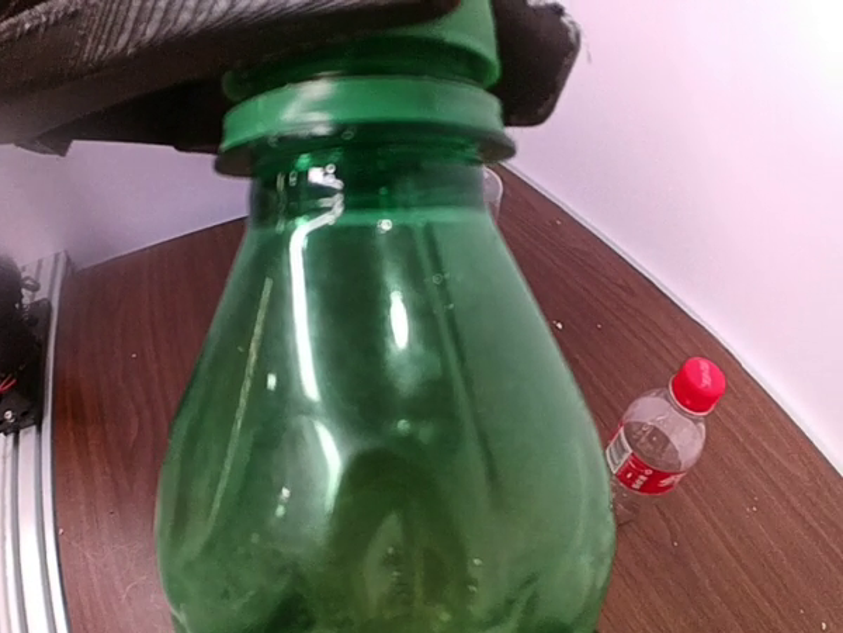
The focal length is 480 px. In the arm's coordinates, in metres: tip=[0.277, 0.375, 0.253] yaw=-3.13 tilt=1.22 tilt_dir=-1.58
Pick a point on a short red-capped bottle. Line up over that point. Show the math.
Short red-capped bottle: pixel (661, 443)
Spot straight below the gripper: (407, 590)
Offset right in the image ≈ 0.163 m
Offset up in the image ≈ 0.111 m
Image right, in the arm's axes = (cos(yaw), sin(yaw)) = (cos(-3.13), sin(-3.13)) = (-1.000, -0.012)
Image up, in the arm's axes = (-sin(yaw), cos(yaw)) = (0.012, -1.000)
Move = offset right × image right + offset up × image up = 0.163 × (-1.000, -0.012) + 0.111 × (0.012, -1.000) = (-0.162, -0.113) m
New position = tip + move = (0.277, 0.375) + (-0.162, -0.113) = (0.115, 0.262) m
Distance to move = √((-0.162)² + (-0.113)²) = 0.198 m
Lined up before the move (within 0.02 m)? 0.198 ≥ 0.02, so no
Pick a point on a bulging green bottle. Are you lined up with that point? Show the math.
Bulging green bottle: pixel (380, 450)
Spot straight below the gripper: (407, 590)
Offset right in the image ≈ -0.004 m
Offset up in the image ≈ -0.003 m
Image right, in the arm's axes = (cos(yaw), sin(yaw)) = (cos(-3.13), sin(-3.13)) = (-1.000, -0.012)
Image up, in the arm's axes = (-sin(yaw), cos(yaw)) = (0.012, -1.000)
Move = offset right × image right + offset up × image up = -0.004 × (-1.000, -0.012) + (-0.003) × (0.012, -1.000) = (0.004, 0.003) m
New position = tip + move = (0.277, 0.375) + (0.004, 0.003) = (0.281, 0.378) m
Distance to move = √(0.004² + 0.003²) = 0.005 m
Lined up (within 0.02 m)? 0.005 < 0.02, so yes
